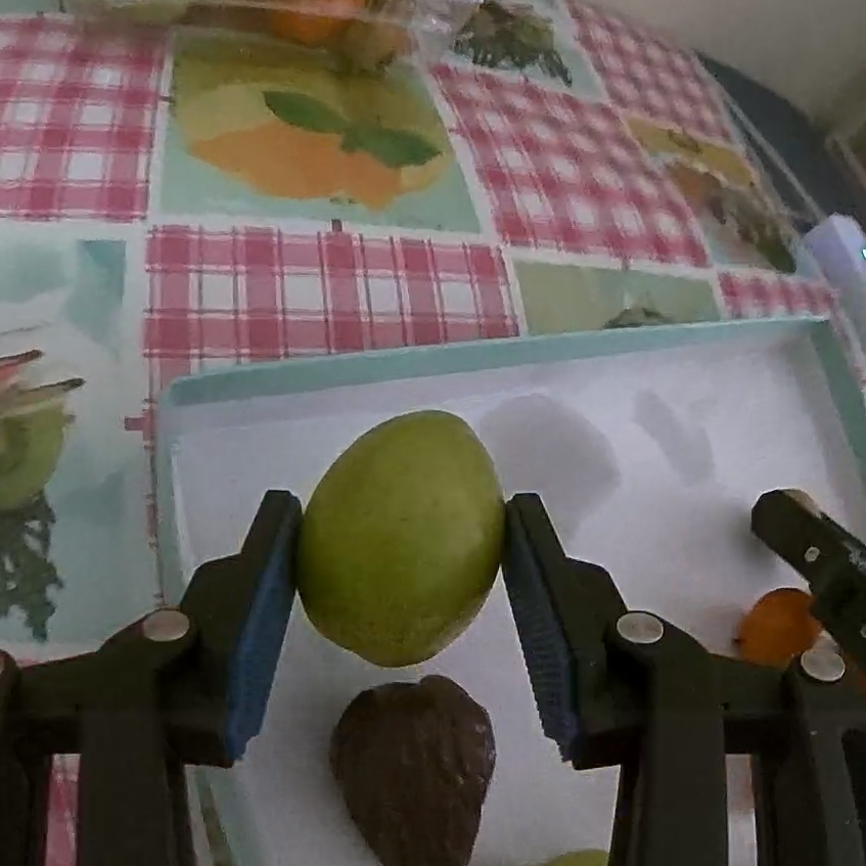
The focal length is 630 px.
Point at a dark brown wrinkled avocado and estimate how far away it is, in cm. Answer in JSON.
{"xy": [414, 750], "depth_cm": 11.3}
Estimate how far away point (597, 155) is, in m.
0.290
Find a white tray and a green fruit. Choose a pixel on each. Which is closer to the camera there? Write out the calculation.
White tray: pixel (647, 437), depth ~ 21.6 cm
Green fruit: pixel (403, 519), depth ~ 10.6 cm
Comparison: 10.6 < 21.6
Closer to the camera: green fruit
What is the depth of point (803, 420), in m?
0.257
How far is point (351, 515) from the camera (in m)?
0.108
